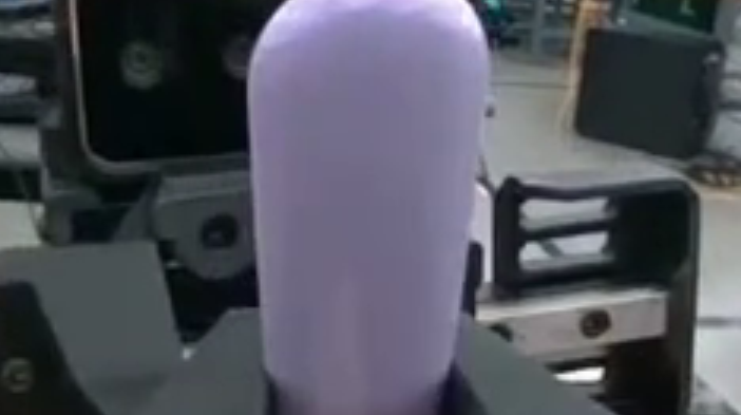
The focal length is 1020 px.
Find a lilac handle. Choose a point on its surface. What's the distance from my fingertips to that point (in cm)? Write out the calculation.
Where the fingertips would meet: pixel (366, 346), depth ≈ 10.9 cm
Lilac handle: pixel (375, 58), depth ≈ 7.5 cm
Forward = object depth - fingertip depth = 7.5 - 10.9 = -3.4 cm
Right of the fingertips ≈ -0.3 cm
Down from the fingertips ≈ -2.7 cm
Straight-line distance = √(forward² + right² + down²) = √((-3.4)² + (-0.3)² + (-2.7)²) = 4.4 cm
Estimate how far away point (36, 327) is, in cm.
16.5
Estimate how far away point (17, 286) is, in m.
0.169
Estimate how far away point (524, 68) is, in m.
6.123
